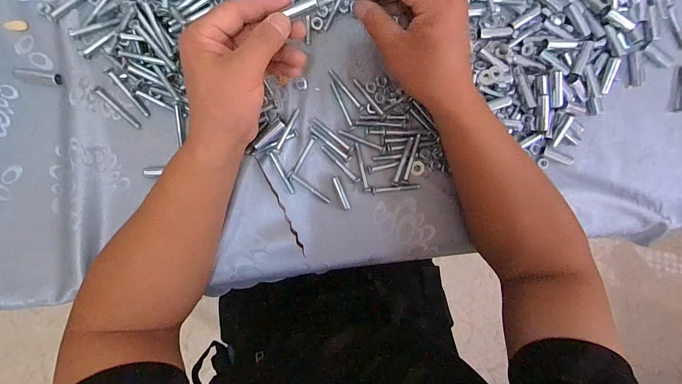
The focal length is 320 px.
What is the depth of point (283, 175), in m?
0.345
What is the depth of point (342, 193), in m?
0.351
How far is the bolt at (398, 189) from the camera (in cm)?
35.9
